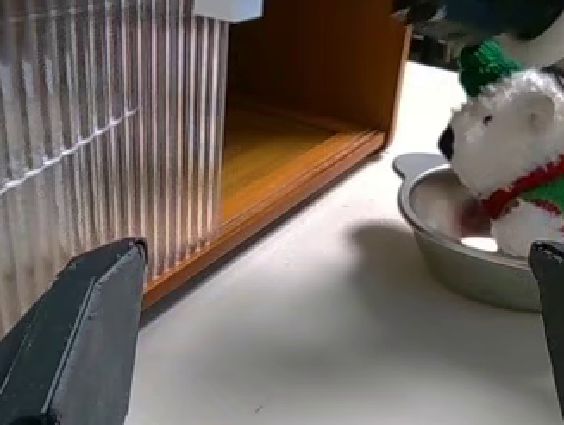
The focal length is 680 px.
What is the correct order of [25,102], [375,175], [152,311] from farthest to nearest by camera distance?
[375,175], [152,311], [25,102]

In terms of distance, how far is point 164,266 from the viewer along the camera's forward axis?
323 mm

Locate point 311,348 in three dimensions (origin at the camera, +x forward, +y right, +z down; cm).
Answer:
(29.4, 1.3, 5.9)

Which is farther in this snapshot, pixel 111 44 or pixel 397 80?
pixel 397 80

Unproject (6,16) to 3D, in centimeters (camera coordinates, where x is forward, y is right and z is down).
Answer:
(21.5, -8.6, -6.1)

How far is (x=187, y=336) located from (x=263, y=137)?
8.95 inches

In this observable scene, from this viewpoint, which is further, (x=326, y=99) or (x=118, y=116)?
(x=326, y=99)

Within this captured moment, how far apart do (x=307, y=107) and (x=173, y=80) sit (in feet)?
0.856

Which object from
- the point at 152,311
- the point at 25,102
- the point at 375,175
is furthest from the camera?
the point at 375,175

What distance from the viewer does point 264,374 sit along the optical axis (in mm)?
277

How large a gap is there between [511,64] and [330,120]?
0.207 meters

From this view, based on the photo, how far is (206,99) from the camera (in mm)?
315

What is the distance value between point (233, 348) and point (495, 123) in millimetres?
168

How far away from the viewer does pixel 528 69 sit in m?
0.337

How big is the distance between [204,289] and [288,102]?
0.841ft

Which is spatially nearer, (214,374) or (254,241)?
(214,374)

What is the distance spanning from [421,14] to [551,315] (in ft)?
0.732

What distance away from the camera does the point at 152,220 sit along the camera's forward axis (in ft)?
1.007

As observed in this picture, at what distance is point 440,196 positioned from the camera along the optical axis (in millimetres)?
391

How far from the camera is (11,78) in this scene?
0.223m

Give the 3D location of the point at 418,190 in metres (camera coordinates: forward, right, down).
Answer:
(0.381, 0.076, -0.012)

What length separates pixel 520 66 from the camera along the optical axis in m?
0.337

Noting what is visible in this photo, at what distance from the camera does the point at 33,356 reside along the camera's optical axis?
7.4 cm
